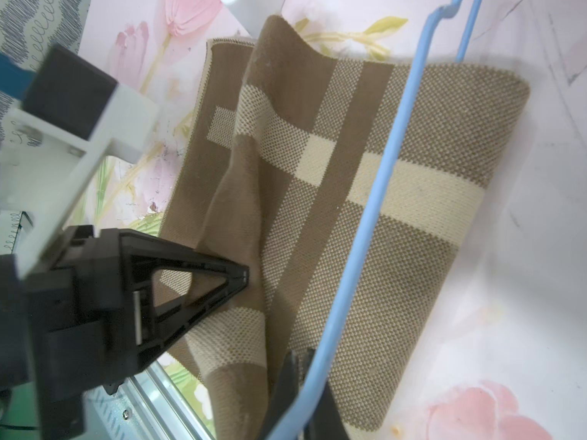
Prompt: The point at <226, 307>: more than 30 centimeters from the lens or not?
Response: No.

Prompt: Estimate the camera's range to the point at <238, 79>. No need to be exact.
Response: 24 centimeters.

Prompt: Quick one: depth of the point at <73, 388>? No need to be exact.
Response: 10 centimeters.

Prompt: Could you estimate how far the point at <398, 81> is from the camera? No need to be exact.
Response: 17 centimeters.

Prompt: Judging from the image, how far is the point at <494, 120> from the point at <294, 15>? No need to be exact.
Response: 18 centimeters.

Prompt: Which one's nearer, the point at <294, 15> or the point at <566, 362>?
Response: The point at <566, 362>.

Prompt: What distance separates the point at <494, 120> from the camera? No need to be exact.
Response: 13 centimeters.

